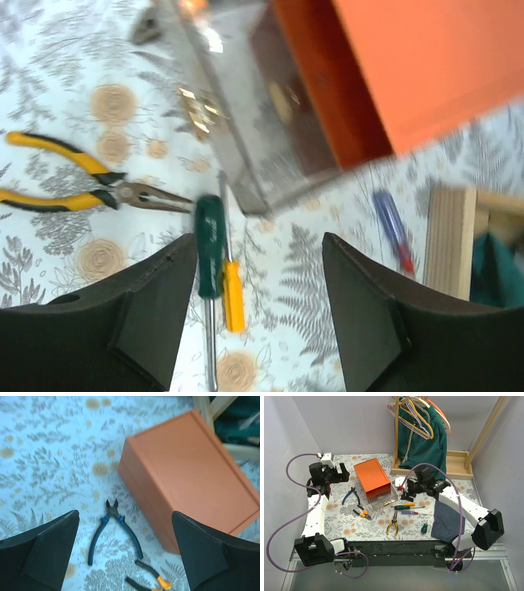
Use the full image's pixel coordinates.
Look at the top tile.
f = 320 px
After a 8 centimeters push forward along its pointing axis, is the end effector still shy of the drawer seen at (246, 123)?
Answer:
yes
Looking at the image, is the drawer seen at (246, 123) situated on the gripper's left or right?
Answer:
left
how much left or right till im lined up with the green screwdriver seen at (209, 245)
Answer:
left by 4.8 centimeters
Would a 6 centimeters advance of the TCP along its approach vector fall short of the green screwdriver seen at (209, 245)?
Answer:
yes
